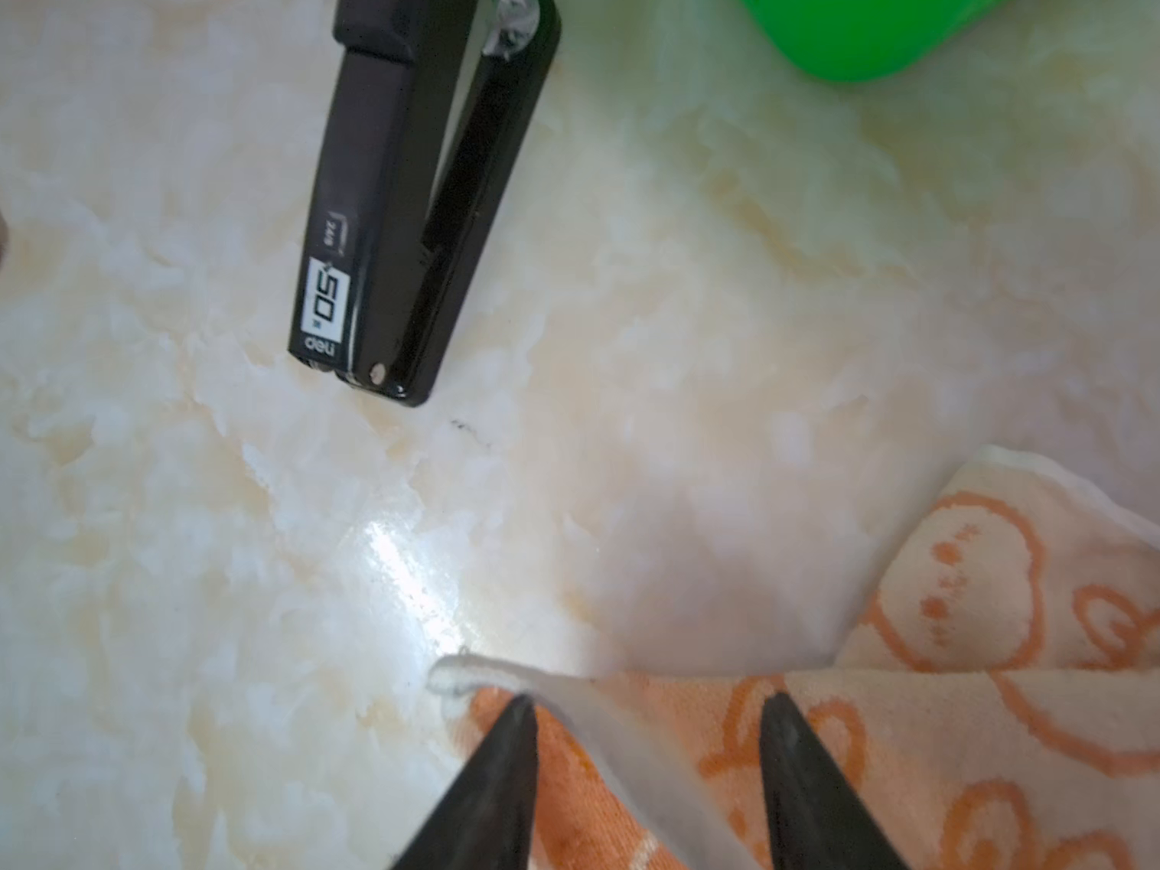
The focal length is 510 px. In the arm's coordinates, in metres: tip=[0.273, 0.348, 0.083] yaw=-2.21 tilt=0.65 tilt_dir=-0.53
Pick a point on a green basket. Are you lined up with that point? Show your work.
Green basket: at (850, 24)
Where the gripper would land if it went straight down: (658, 643)
Offset right in the picture ≈ 0.059 m
Offset up in the picture ≈ 0.169 m
Picture right, in the arm's axes = (cos(yaw), sin(yaw)) = (cos(-2.21), sin(-2.21)) = (-0.597, -0.803)
Picture up, in the arm's axes = (-sin(yaw), cos(yaw)) = (0.803, -0.597)
Move = offset right × picture right + offset up × picture up = 0.059 × (-0.597, -0.803) + 0.169 × (0.803, -0.597) = (0.100, -0.148) m
Target = tip + move = (0.273, 0.348) + (0.100, -0.148) = (0.373, 0.200) m
Length of the move = √(0.100² + (-0.148)²) = 0.179 m
Lined up (within 0.02 m)? 0.179 ≥ 0.02, so no
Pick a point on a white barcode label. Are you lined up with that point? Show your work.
White barcode label: at (324, 301)
Where the gripper would land if it went straight down: (658, 643)
Offset right in the picture ≈ -0.091 m
Offset up in the picture ≈ 0.093 m
Picture right, in the arm's axes = (cos(yaw), sin(yaw)) = (cos(-2.21), sin(-2.21)) = (-0.597, -0.803)
Picture up, in the arm's axes = (-sin(yaw), cos(yaw)) = (0.803, -0.597)
Move = offset right × picture right + offset up × picture up = -0.091 × (-0.597, -0.803) + 0.093 × (0.803, -0.597) = (0.129, 0.018) m
Target = tip + move = (0.273, 0.348) + (0.129, 0.018) = (0.402, 0.366) m
Length of the move = √(0.129² + 0.018²) = 0.130 m
Lined up (within 0.02 m)? 0.130 ≥ 0.02, so no
